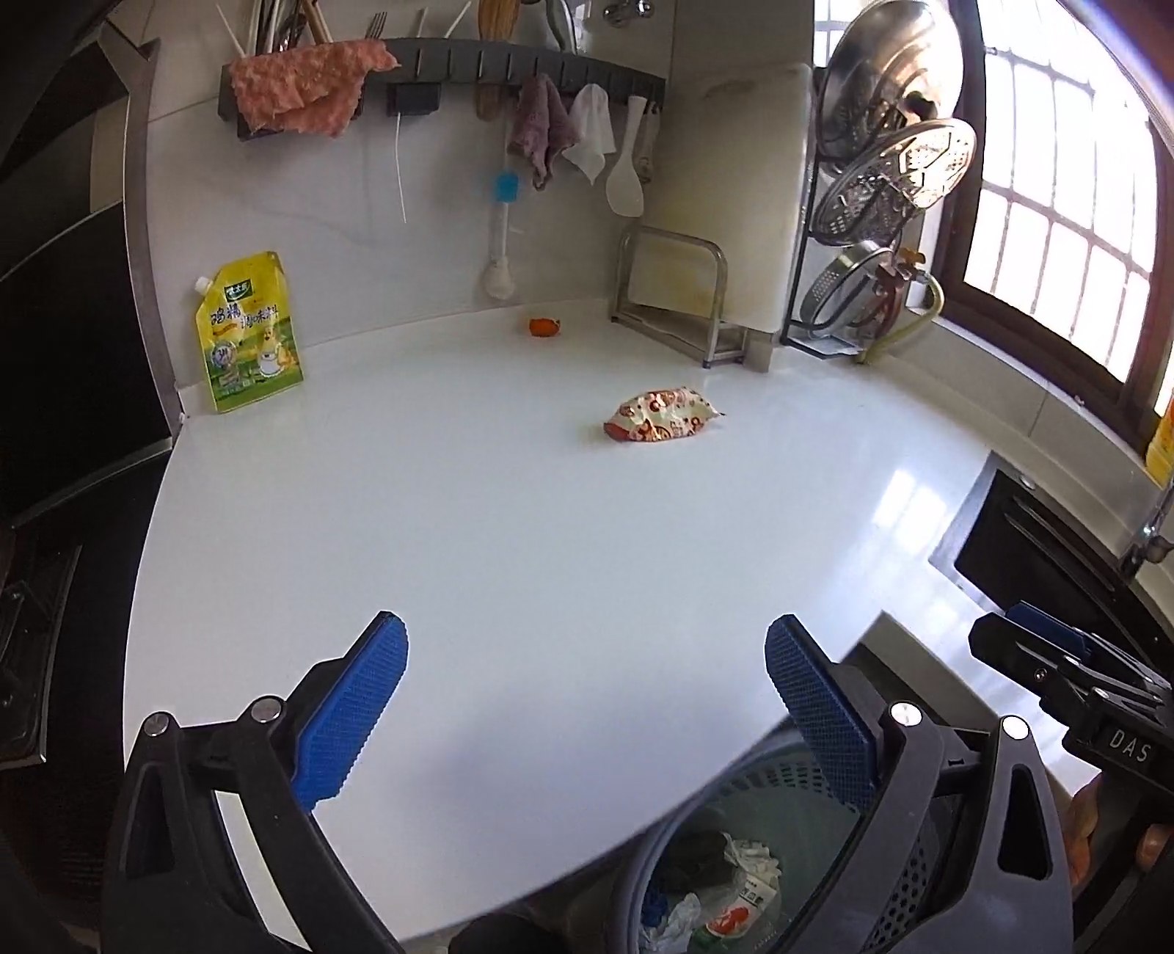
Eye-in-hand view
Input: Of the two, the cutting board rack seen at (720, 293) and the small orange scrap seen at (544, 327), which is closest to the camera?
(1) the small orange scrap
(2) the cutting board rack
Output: 2
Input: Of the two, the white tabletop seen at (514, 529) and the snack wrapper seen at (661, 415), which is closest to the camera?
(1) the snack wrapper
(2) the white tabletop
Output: 2
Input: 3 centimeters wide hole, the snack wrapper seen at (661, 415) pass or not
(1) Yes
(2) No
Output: 2
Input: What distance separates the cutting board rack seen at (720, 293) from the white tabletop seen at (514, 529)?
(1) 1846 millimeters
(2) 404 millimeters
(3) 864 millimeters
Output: 2
